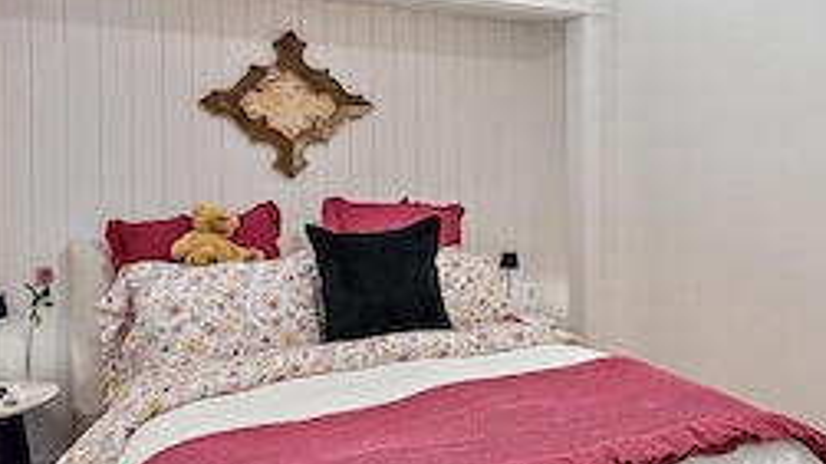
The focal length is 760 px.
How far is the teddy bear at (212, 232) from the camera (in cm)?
288.7
